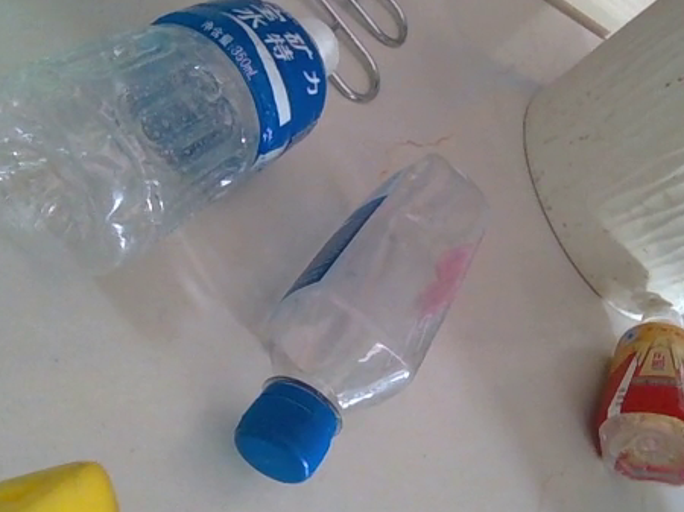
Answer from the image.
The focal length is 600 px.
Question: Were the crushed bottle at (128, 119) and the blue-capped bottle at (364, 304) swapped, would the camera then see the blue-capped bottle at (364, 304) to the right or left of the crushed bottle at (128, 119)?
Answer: left

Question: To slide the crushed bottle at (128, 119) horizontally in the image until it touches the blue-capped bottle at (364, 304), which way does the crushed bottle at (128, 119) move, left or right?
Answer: right

